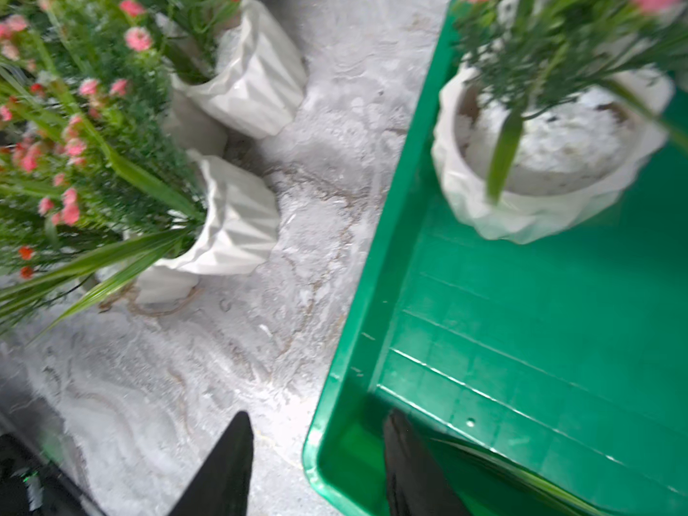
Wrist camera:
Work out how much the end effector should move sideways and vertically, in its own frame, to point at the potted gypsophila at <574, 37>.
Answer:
Right: 74 millimeters, then up: 97 millimeters.
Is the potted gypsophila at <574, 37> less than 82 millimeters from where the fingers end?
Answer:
No.
